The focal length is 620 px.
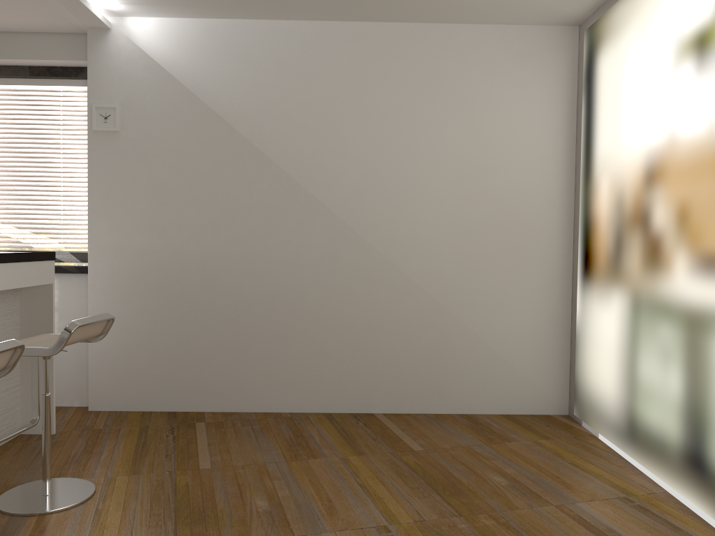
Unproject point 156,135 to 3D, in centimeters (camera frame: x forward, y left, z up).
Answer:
(431, 140, 92)

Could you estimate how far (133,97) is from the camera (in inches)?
169

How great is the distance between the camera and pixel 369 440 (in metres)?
3.81

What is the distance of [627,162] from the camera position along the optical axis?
3515 mm

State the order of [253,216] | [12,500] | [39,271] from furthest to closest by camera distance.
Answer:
[253,216]
[39,271]
[12,500]

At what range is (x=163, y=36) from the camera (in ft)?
14.1

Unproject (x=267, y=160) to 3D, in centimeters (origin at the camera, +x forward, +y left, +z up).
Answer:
(433, 63, 75)

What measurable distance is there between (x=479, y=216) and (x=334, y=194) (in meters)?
1.03

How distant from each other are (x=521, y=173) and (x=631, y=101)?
3.31 ft

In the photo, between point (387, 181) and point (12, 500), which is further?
point (387, 181)

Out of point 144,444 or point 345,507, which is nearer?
point 345,507

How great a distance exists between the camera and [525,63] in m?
4.34

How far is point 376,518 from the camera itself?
107 inches

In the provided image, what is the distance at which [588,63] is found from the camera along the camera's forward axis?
4.11 meters

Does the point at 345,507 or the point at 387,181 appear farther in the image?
the point at 387,181

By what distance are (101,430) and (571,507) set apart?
2829 millimetres

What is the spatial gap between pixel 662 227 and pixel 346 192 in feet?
6.75

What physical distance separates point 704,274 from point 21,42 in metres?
4.54

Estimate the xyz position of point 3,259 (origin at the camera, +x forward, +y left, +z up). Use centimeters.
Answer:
(324, 185, 5)

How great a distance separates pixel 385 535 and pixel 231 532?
0.64 metres

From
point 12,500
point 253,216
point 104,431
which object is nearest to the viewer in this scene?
point 12,500

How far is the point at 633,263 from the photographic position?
11.2 ft

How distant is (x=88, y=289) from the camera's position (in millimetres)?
4347
